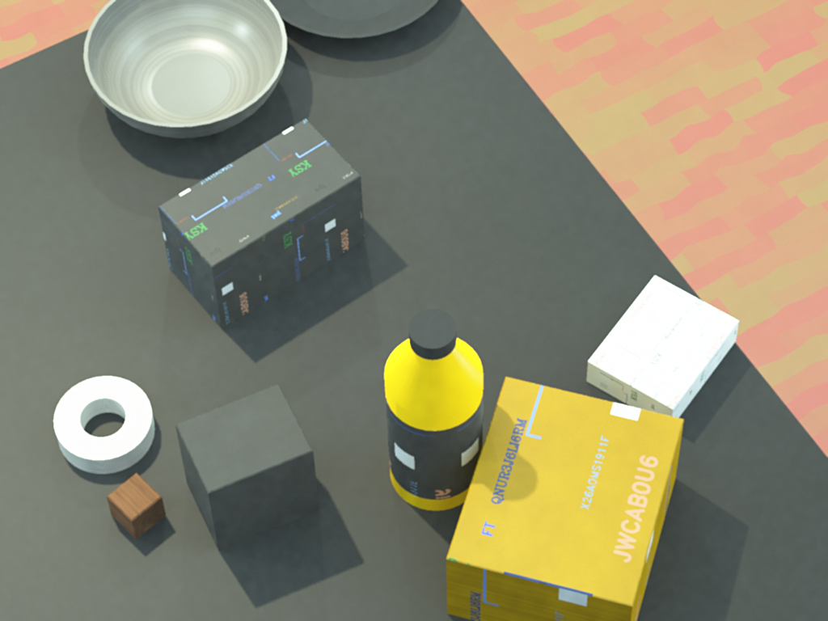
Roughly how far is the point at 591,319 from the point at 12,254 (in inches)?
16.73

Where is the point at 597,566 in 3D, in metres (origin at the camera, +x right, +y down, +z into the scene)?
(0.115, 0.161, 1.504)

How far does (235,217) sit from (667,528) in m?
0.367

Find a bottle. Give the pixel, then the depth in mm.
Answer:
(433,413), 1515 mm

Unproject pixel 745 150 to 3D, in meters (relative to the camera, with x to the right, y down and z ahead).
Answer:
(0.391, -0.188, 2.808)

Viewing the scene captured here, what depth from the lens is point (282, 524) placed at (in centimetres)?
161.2

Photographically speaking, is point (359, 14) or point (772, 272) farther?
point (772, 272)

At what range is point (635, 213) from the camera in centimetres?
276.0

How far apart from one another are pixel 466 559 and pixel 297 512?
15.1cm

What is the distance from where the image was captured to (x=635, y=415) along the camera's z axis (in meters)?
1.566

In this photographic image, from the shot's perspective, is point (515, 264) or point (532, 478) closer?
point (532, 478)

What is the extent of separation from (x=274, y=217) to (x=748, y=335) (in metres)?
1.109

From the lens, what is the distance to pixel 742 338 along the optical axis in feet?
8.730

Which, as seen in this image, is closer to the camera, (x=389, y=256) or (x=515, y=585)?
(x=515, y=585)

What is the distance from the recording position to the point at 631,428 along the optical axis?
1.560m

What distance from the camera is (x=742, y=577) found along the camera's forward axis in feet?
5.198

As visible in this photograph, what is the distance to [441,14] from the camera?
6.118 feet

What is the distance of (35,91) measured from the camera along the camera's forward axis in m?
1.830
